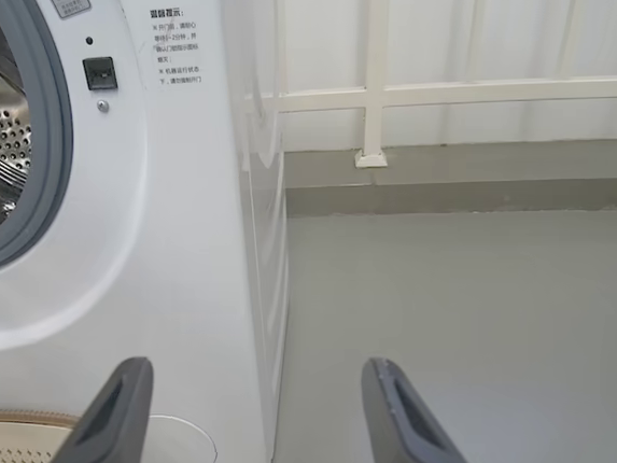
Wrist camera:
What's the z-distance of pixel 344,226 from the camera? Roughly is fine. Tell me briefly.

Looks like 117 centimeters.

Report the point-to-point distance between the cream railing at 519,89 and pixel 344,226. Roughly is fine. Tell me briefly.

About 44 centimeters.

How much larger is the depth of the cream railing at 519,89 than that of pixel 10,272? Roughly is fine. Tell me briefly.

72 centimeters, approximately.

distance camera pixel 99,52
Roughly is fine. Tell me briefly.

The camera is 36 centimeters from pixel 99,52.

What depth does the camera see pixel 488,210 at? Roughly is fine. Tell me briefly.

Looks like 121 centimeters.

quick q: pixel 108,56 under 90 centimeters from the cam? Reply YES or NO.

YES.

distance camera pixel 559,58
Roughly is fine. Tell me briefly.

Estimated at 115 centimeters.

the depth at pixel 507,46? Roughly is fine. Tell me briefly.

It's about 115 centimeters away.

